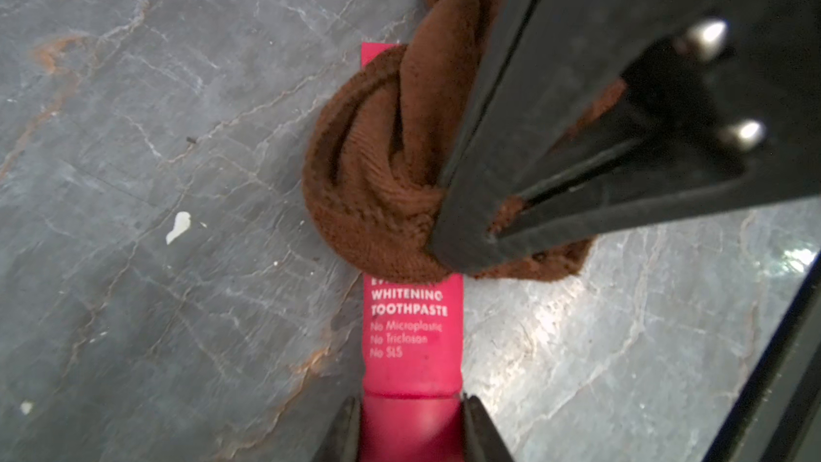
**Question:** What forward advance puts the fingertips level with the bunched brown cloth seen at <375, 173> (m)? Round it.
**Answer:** 0.02 m

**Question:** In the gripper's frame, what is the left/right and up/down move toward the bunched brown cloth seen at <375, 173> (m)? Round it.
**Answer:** left 0.01 m and up 0.06 m

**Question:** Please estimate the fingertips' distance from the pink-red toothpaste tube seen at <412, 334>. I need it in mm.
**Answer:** 25 mm

